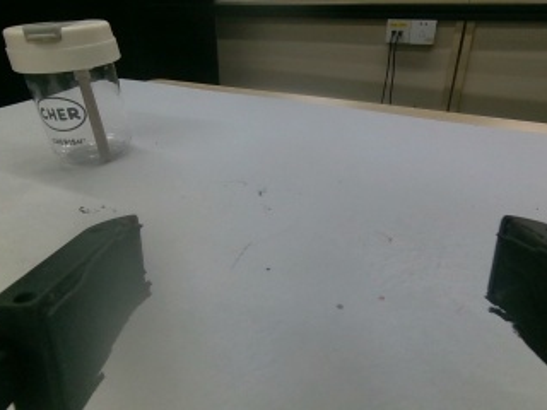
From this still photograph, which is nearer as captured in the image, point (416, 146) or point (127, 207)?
point (127, 207)

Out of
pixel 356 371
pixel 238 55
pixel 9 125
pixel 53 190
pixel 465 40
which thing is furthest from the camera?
pixel 238 55

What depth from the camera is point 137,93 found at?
55.1cm

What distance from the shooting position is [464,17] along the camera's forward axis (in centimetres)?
120.7

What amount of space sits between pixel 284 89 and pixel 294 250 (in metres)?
1.536

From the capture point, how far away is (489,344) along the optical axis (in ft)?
0.522

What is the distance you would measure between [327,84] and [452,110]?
0.507 m

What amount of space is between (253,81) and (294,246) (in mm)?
1596

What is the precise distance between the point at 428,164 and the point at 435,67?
1262 millimetres

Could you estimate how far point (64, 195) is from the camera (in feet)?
0.958

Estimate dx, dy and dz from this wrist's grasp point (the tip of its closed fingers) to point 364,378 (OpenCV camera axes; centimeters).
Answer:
(2.6, 6.2, 3.7)

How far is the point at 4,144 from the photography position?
39.5cm

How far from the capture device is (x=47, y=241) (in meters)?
0.241

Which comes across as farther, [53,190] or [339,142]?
[339,142]

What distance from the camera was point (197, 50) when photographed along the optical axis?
1374 mm

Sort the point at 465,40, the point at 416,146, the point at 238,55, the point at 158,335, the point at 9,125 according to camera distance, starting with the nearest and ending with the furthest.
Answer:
the point at 158,335
the point at 416,146
the point at 9,125
the point at 465,40
the point at 238,55

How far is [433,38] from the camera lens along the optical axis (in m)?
1.327

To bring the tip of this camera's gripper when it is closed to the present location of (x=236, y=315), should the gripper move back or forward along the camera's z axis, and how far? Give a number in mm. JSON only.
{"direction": "forward", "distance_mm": 69}

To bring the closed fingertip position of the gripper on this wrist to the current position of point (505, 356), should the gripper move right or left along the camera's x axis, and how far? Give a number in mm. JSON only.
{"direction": "right", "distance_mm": 87}

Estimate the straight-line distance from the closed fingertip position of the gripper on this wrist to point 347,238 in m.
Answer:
0.123

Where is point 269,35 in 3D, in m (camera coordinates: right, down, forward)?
(-0.017, -0.720, 1.568)

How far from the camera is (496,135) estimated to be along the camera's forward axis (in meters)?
0.362

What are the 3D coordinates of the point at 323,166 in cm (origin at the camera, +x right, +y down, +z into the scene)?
(4.3, -3.3, 31.7)

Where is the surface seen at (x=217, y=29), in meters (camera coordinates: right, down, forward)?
(-0.247, -0.783, 1.659)

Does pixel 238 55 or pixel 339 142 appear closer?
pixel 339 142

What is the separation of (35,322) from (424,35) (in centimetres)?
154.1

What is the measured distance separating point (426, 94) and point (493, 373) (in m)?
1.471
